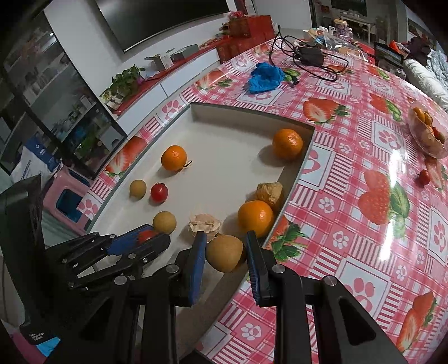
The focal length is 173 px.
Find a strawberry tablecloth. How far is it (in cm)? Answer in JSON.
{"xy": [364, 167], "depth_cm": 16.7}
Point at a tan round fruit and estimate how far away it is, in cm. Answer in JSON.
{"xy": [224, 252], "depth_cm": 10.1}
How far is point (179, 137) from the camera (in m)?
0.270
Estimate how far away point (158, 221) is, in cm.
17.2
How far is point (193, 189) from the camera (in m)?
0.210
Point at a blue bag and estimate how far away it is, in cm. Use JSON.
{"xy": [264, 76], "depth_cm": 30.2}
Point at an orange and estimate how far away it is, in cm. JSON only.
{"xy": [254, 217], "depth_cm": 14.2}
